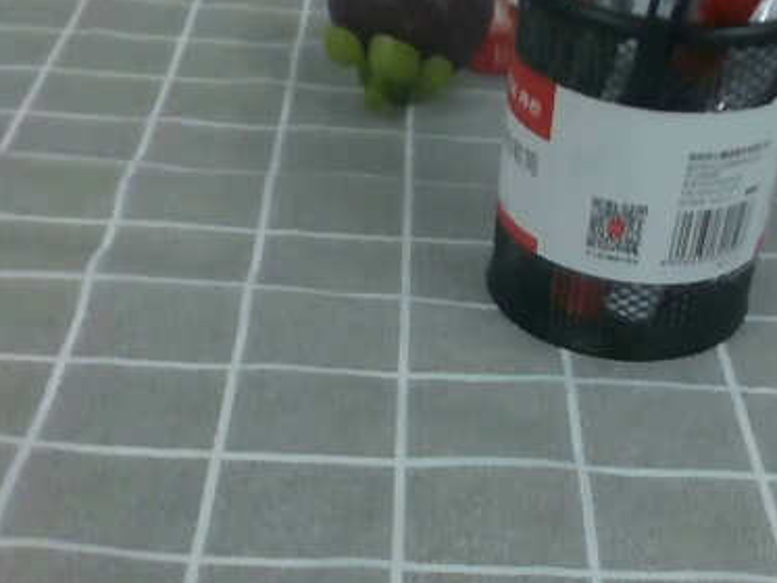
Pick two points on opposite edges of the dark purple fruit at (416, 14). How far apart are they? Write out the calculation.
Real size ~ 6.2 cm
Edges: (330, 14), (490, 14)
Size in the image = 490 - 330 = 160 px
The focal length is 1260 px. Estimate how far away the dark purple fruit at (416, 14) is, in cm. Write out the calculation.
Distance = focal length * real size / size in the image = 1260 * 6.2 / 160 = 48.8 cm
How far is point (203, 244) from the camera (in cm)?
41.2
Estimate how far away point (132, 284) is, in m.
0.392
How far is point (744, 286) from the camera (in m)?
0.379
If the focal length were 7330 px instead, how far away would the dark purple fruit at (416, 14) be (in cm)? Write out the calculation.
Distance = focal length * real size / size in the image = 7330 * 6.2 / 160 = 284.0 cm
